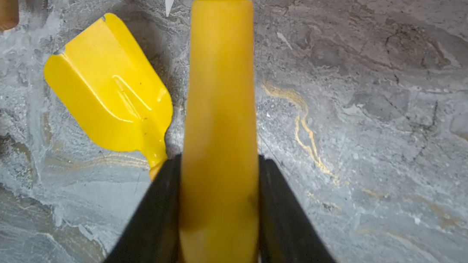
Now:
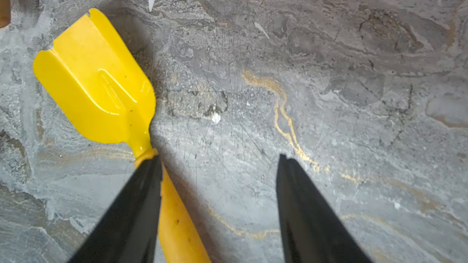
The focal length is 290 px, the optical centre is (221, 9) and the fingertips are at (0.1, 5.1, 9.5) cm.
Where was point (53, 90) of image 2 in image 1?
[64, 95]
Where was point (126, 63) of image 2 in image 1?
[142, 69]
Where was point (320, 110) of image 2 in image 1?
[342, 124]
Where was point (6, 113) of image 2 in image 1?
[11, 116]
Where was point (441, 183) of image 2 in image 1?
[462, 199]
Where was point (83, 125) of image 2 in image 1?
[95, 132]
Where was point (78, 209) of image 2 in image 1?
[88, 216]
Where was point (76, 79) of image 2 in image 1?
[88, 85]
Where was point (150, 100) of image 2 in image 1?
[166, 108]
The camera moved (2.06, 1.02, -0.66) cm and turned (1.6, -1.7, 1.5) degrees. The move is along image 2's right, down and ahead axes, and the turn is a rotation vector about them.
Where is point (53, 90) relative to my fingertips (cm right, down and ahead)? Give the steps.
Match in image 1: (64, 95)
Lens distortion: small
Without the rotation = (64, 95) rotated by (-1.6, 1.7, -1.5) degrees = (76, 106)
Disparity in x = 76 − 53 = 23 px
Pixels from centre = 76 − 221 = -145 px
Depth = (focal length × move right − pixels from centre × move ahead) / disparity = (290 × 2.06 − (-145) × (-0.66)) / 23 = (597.4 − 95.7) / 23 = 501.7 / 23 = 21.8 cm
Right of the camera ≈ -12.6 cm
Down from the camera ≈ 5.7 cm
From the fingertips = (right, down, depth) − fingertips = (-12.6, 5.7, 21.8) − (0.1, 5.1, 9.5) = (-12.7, 0.6, 12.3) cm
Between the fingers? no
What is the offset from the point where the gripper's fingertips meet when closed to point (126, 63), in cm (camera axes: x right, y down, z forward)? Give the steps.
Match in image 1: (142, 69)
Lens distortion: small
Without the rotation = (142, 69) rotated by (-1.6, 1.7, -1.5) degrees = (152, 79)
Disparity in x = 152 − 126 = 26 px
Pixels from centre = 152 − 221 = -69 px
Depth = (focal length × move right − pixels from centre × move ahead) / disparity = (290 × 2.06 − (-69) × (-0.66)) / 26 = (597.4 − 45.54) / 26 = 551.86 / 26 = 21.2 cm
Right of the camera ≈ -6.9 cm
Down from the camera ≈ 3.7 cm
From the fingertips = (right, down, depth) − fingertips = (-6.9, 3.7, 21.2) − (0.1, 5.1, 9.5) = (-7.0, -1.4, 11.7) cm
Between the fingers? no
